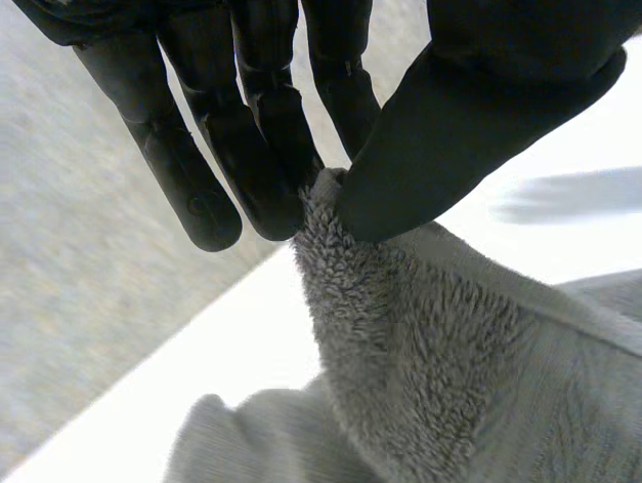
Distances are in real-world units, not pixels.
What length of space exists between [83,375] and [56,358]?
0.050 meters

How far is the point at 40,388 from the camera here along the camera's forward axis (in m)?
0.632

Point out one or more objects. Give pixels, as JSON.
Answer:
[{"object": "towel", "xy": [403, 354]}]

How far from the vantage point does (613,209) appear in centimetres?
32.3

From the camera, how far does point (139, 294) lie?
2.231 feet

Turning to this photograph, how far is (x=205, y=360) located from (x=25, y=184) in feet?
1.252

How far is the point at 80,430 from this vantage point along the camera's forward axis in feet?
1.977

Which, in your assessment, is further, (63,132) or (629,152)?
(63,132)

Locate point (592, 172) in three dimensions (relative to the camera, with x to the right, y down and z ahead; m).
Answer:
(0.260, -0.066, 0.381)

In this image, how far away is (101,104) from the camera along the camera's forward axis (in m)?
0.631

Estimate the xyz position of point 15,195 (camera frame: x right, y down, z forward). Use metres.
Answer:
(-0.455, -0.069, 0.596)

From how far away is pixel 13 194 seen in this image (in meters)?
0.595

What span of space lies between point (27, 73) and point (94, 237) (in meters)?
0.256

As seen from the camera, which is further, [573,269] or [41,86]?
[41,86]

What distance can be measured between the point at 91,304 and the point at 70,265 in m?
0.071

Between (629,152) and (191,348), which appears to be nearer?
(629,152)

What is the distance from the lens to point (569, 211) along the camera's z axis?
35.1 cm

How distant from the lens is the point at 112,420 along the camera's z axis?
22.18 inches
